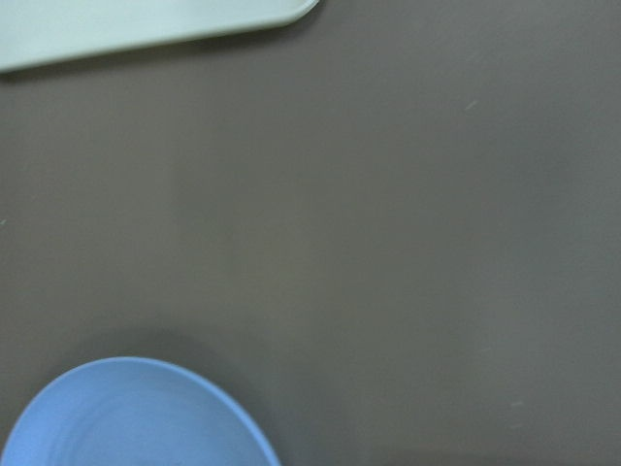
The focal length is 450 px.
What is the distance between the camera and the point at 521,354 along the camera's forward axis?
0.845 ft

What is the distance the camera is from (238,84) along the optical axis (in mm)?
300

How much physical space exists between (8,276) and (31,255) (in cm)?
2.7

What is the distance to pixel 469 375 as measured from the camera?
0.866 feet

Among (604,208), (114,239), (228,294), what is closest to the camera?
(604,208)

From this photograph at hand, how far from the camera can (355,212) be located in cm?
28.1

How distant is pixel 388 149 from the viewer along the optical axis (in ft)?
0.91

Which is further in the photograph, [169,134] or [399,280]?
[169,134]

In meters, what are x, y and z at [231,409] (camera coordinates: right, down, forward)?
(-0.049, 0.108, 0.273)

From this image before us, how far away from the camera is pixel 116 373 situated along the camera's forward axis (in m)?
0.30

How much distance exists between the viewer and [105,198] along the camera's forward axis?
32.5 centimetres

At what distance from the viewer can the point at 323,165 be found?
0.938ft

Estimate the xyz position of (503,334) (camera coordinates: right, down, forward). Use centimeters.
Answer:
(11.1, 6.0, 26.0)

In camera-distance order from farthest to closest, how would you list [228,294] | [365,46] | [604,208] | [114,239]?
1. [114,239]
2. [228,294]
3. [365,46]
4. [604,208]

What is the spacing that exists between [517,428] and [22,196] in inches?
14.86

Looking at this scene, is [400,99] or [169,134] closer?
[400,99]

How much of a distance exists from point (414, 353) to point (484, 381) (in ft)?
0.14

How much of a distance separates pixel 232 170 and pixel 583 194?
0.697ft

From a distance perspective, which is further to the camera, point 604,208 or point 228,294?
point 228,294

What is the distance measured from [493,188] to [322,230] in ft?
0.34

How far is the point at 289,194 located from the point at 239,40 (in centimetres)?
11.0

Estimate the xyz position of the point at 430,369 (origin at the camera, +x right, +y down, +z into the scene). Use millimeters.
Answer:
(71, 83, 269)

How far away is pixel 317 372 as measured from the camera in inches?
11.26
